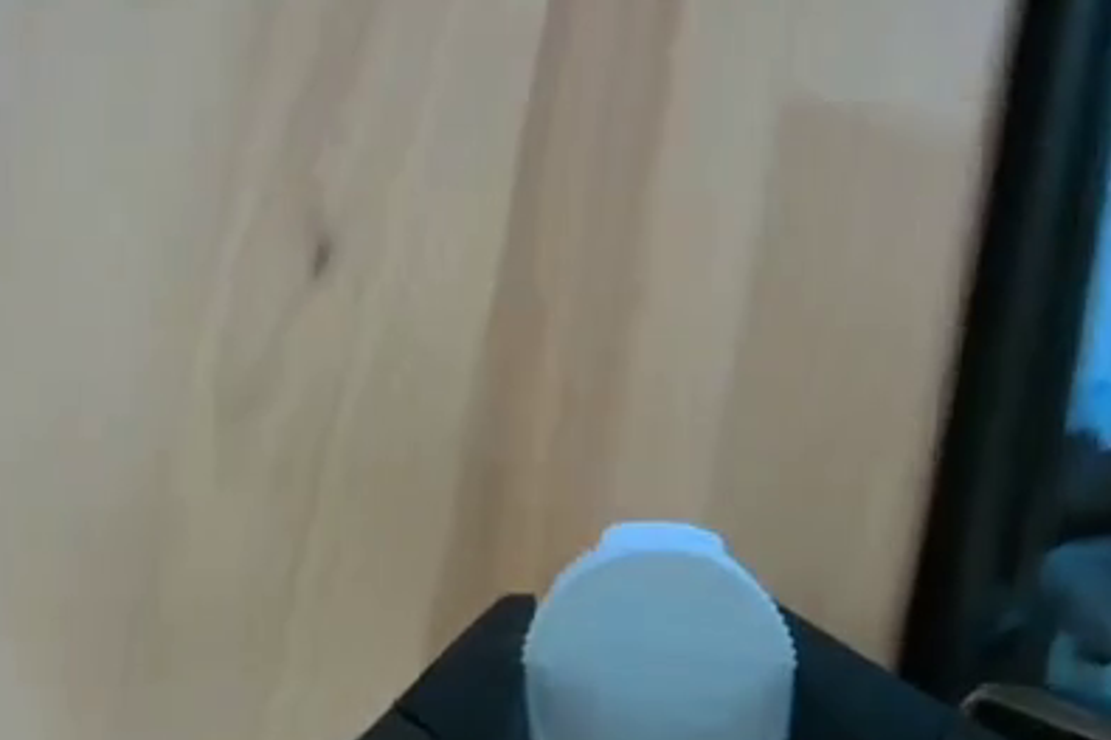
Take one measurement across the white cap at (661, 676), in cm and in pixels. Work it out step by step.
Actual size ≈ 2.4 cm
Endpoints: (527, 676), (791, 676)
Apparent size = 791 − 527 = 264 px
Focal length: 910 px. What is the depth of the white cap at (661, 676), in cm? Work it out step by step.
Distance from the camera = focal length × actual size / apparent size = 910 × 2.4 / 264 = 8.3 cm
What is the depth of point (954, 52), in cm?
18.5
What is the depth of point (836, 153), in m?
0.18
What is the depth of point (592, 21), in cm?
16.3
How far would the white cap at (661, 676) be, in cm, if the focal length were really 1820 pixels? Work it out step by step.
Distance from the camera = focal length × actual size / apparent size = 1820 × 2.4 / 264 = 16.5 cm
